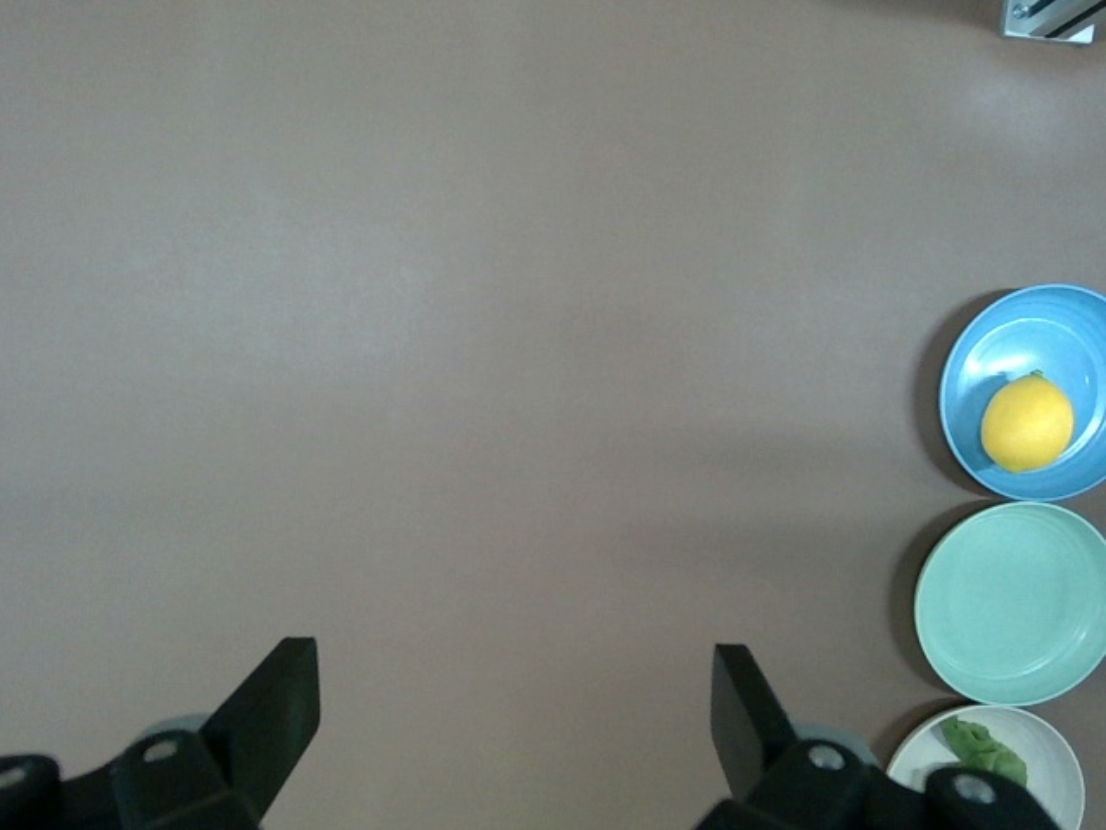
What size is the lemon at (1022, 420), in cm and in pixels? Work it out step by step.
True span ≈ 7.2 cm
Endpoints: (995, 393), (1058, 456)
Span in the image = √((1058 − 995)² + (456 − 393)²) = 89 px
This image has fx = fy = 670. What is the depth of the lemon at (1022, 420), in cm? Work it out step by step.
Distance from the camera = focal length × true span / span in the image = 670 × 7.2 / 89 = 54.2 cm
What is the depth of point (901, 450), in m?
0.63
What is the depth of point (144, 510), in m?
0.60
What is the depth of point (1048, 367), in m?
0.62
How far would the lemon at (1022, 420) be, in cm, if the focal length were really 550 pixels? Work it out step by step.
Distance from the camera = focal length × true span / span in the image = 550 × 7.2 / 89 = 44.5 cm
